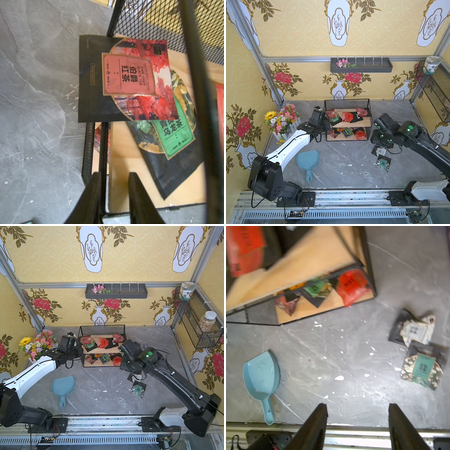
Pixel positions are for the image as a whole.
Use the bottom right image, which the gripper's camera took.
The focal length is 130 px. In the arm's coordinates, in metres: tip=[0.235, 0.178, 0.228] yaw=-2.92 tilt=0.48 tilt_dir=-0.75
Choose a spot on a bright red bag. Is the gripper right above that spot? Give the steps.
Bright red bag: at (351, 284)
Where the gripper would land: (381, 354)
Gap right in the image ≈ -0.068 m
Gap up in the image ≈ 0.153 m
Image right, in the arm's axes = (cos(yaw), sin(yaw)) = (cos(-2.92), sin(-2.92)) = (-0.976, -0.220)
Image up, in the arm's axes = (-sin(yaw), cos(yaw)) = (0.220, -0.976)
Move = gap right × image right + gap up × image up = -0.068 × (-0.976, -0.220) + 0.153 × (0.220, -0.976) = (0.100, -0.134) m
Goal = tip + move = (0.235, 0.178) + (0.100, -0.134) = (0.335, 0.044) m
Length of the move = √(0.100² + (-0.134)²) = 0.167 m
Lined up (within 0.02 m)? 0.167 ≥ 0.02, so no
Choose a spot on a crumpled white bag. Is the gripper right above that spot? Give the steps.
Crumpled white bag: at (416, 330)
Where the gripper would land: (381, 354)
Gap right in the image ≈ 0.075 m
Gap up in the image ≈ 0.054 m
Image right, in the arm's axes = (cos(yaw), sin(yaw)) = (cos(-2.92), sin(-2.92)) = (-0.976, -0.220)
Image up, in the arm's axes = (-sin(yaw), cos(yaw)) = (0.220, -0.976)
Move = gap right × image right + gap up × image up = 0.075 × (-0.976, -0.220) + 0.054 × (0.220, -0.976) = (-0.061, -0.069) m
Goal = tip + move = (0.235, 0.178) + (-0.061, -0.069) = (0.174, 0.109) m
Length of the move = √((-0.061)² + (-0.069)²) = 0.092 m
Lined up (within 0.02 m)? 0.092 ≥ 0.02, so no
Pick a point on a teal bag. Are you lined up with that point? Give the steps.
Teal bag: at (422, 367)
Where the gripper would land: (381, 354)
Gap right in the image ≈ 0.091 m
Gap up in the image ≈ -0.022 m
Image right, in the arm's axes = (cos(yaw), sin(yaw)) = (cos(-2.92), sin(-2.92)) = (-0.976, -0.220)
Image up, in the arm's axes = (-sin(yaw), cos(yaw)) = (0.220, -0.976)
Move = gap right × image right + gap up × image up = 0.091 × (-0.976, -0.220) + (-0.022) × (0.220, -0.976) = (-0.094, 0.001) m
Goal = tip + move = (0.235, 0.178) + (-0.094, 0.001) = (0.141, 0.179) m
Length of the move = √((-0.094)² + 0.001²) = 0.094 m
Lined up (within 0.02 m)? 0.094 ≥ 0.02, so no
